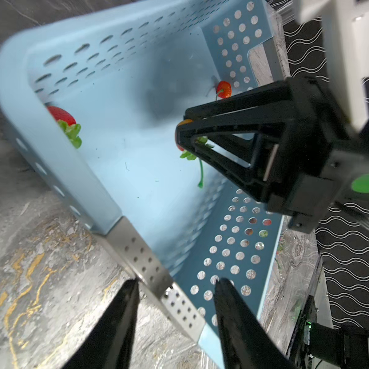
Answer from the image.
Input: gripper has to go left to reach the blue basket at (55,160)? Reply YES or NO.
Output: YES.
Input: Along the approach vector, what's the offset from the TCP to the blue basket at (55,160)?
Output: Around 1.1 centimetres.
